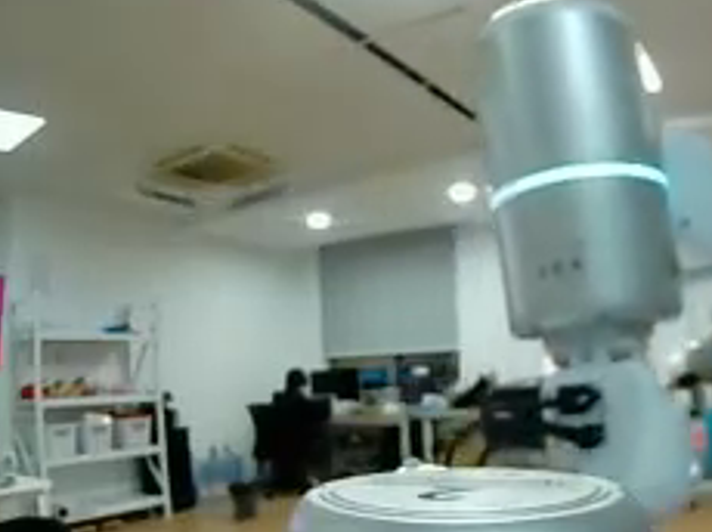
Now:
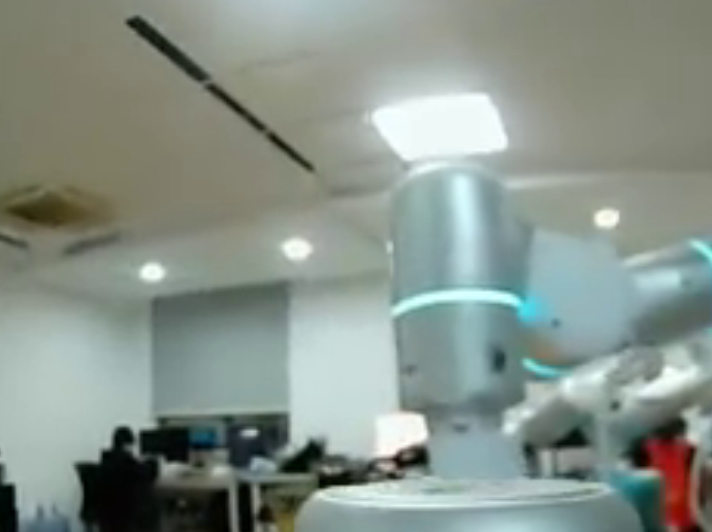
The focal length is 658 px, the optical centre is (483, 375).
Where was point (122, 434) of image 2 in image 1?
[294, 376]
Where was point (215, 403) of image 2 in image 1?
[385, 343]
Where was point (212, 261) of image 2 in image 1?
[377, 207]
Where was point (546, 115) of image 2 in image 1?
[696, 57]
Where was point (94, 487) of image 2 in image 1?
[266, 427]
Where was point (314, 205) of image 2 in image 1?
[476, 150]
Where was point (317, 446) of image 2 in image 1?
[486, 382]
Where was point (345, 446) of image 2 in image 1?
[514, 381]
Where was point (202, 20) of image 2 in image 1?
out of view
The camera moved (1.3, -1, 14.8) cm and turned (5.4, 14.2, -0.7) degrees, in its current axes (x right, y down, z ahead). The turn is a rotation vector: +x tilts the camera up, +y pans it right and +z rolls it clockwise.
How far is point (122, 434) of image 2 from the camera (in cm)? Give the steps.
In image 1: (294, 376)
Lens distortion: too large to triangulate
Estimated depth ≈ 521.8 cm
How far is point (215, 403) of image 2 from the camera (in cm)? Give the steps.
In image 1: (385, 343)
Lens distortion: too large to triangulate
Estimated depth ≈ 533.4 cm
